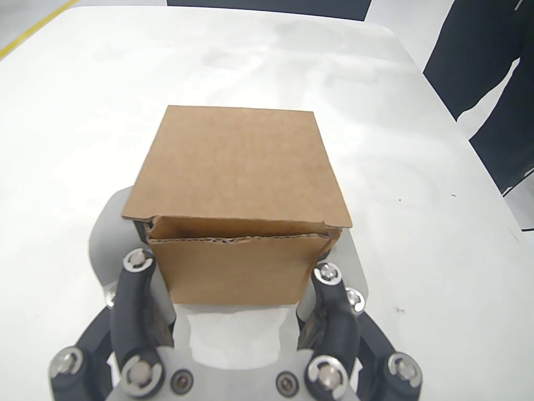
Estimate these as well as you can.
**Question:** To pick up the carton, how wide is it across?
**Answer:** 8.9 centimeters.

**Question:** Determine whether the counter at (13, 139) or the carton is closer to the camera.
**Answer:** The carton.

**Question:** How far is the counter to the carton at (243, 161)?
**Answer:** 26.3 centimeters.

